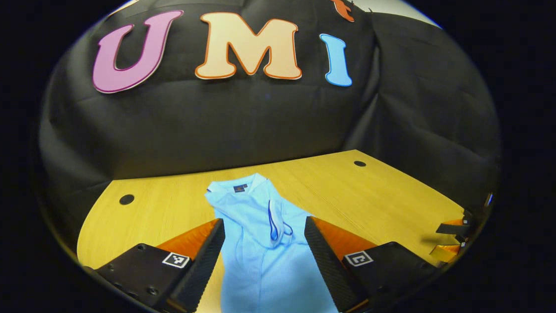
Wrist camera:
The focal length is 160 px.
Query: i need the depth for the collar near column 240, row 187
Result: 0.417 metres
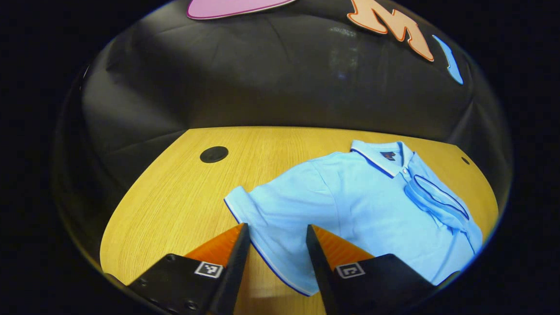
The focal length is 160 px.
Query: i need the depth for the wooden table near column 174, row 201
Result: 0.162 metres
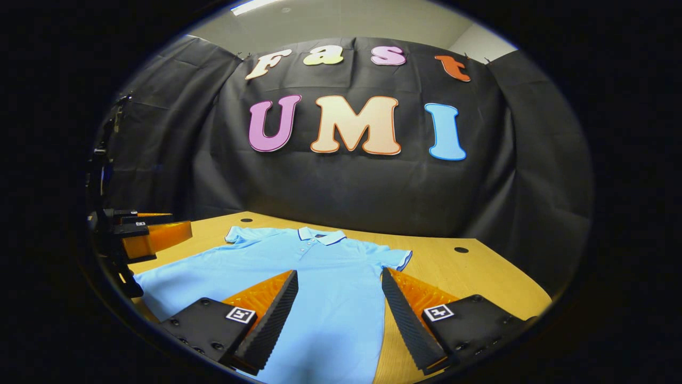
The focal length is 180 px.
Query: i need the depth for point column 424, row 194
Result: 0.601 metres
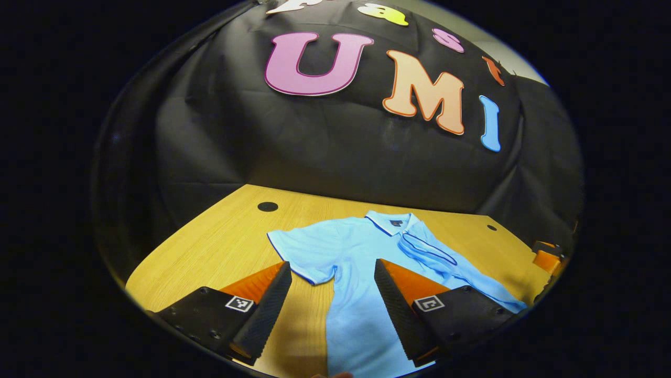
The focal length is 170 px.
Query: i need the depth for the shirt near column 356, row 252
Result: 0.291 metres
